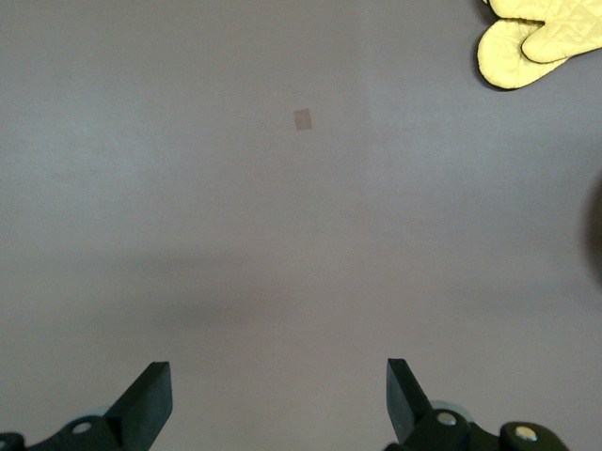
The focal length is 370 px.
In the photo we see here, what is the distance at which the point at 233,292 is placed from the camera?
0.58 meters

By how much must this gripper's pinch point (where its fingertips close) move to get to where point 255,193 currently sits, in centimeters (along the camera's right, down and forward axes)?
(-6.5, -11.9, 40.0)

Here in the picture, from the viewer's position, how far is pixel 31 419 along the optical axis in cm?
62.4

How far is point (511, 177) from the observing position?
1.804ft

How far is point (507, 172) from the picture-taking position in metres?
0.55

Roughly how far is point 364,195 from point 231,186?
20.5 centimetres

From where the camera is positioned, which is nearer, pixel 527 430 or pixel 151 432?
pixel 527 430

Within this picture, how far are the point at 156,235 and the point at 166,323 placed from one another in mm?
147

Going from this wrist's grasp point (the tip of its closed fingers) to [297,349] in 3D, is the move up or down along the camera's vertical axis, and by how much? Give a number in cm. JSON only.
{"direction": "down", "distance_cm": 13.3}

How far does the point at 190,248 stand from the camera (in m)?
0.58

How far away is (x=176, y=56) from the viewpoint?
21.41 inches

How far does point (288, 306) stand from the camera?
1.919ft

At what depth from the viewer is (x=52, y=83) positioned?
1.817ft

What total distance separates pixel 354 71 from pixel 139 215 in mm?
398

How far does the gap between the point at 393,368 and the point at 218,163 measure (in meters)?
0.48

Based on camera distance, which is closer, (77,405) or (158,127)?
(158,127)

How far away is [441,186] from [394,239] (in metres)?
0.11

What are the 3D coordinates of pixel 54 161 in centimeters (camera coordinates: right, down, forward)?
(-39.3, -10.8, 56.9)

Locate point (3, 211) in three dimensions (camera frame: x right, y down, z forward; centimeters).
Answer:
(-48.3, -2.9, 58.1)

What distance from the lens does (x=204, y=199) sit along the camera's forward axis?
1.864ft

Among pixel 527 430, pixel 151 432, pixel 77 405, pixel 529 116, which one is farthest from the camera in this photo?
pixel 77 405

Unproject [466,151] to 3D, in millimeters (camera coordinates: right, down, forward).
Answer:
(245, -118, 548)

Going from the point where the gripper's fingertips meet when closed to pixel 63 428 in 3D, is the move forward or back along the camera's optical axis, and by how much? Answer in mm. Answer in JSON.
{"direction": "back", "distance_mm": 60}

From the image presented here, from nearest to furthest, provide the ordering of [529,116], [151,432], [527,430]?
[527,430]
[151,432]
[529,116]

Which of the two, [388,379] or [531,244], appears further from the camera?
[531,244]

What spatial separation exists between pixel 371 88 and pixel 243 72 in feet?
0.63

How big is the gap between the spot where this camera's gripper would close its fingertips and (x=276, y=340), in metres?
0.45
